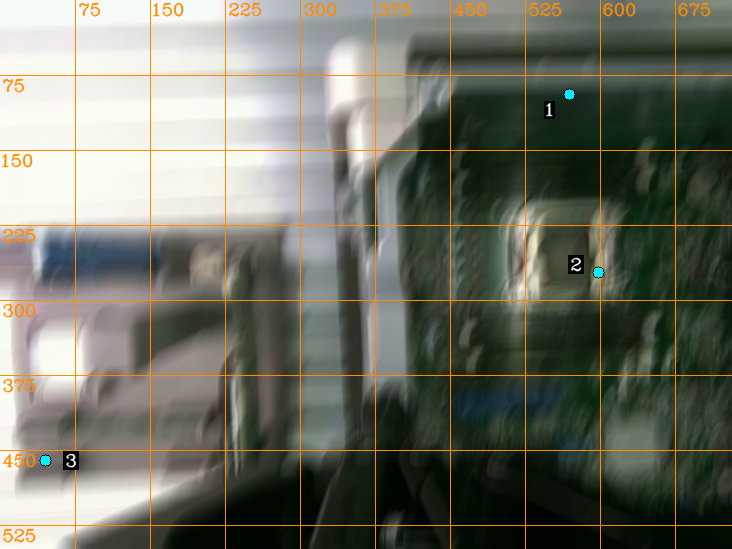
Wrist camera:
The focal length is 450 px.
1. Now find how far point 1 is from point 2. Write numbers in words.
seventeen centimetres
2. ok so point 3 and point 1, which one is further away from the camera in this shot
point 3
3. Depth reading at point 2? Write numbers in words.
thirty-six centimetres
